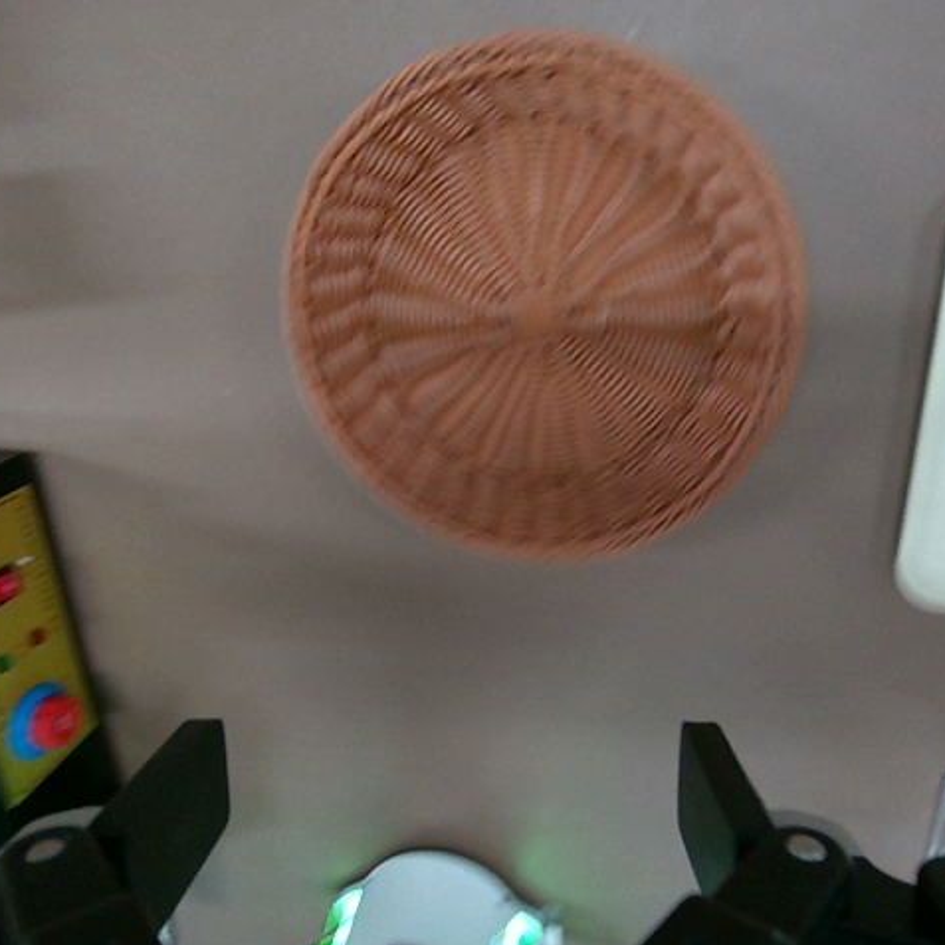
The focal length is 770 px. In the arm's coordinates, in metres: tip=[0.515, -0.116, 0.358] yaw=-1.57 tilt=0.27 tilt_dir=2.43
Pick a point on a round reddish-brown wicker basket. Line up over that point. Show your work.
Round reddish-brown wicker basket: at (547, 282)
Going straight down, the gripper lands at: (590, 371)
Error right in the picture: about -0.027 m
Error up in the picture: about 0.055 m
Picture right, in the arm's axes = (cos(yaw), sin(yaw)) = (cos(-1.57), sin(-1.57)) = (0.001, -1.000)
Picture up, in the arm's axes = (-sin(yaw), cos(yaw)) = (1.000, 0.001)
Move = error right * picture right + error up * picture up = -0.027 * (0.001, -1.000) + 0.055 * (1.000, 0.001) = (0.055, 0.027) m
Goal = tip + move = (0.515, -0.116) + (0.055, 0.027) = (0.570, -0.089) m
Distance to move = sqrt(0.055^2 + 0.027^2) = 0.061 m
Lined up before the move (within 0.02 m)? 0.061 >= 0.02, so no
